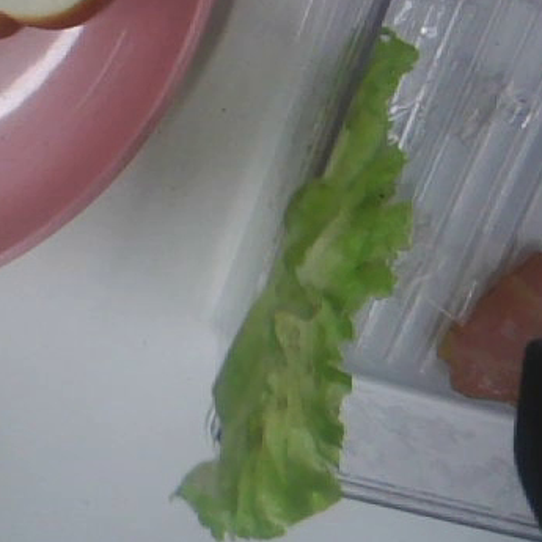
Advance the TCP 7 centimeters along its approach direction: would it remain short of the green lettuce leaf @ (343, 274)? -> yes
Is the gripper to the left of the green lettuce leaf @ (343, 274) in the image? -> yes
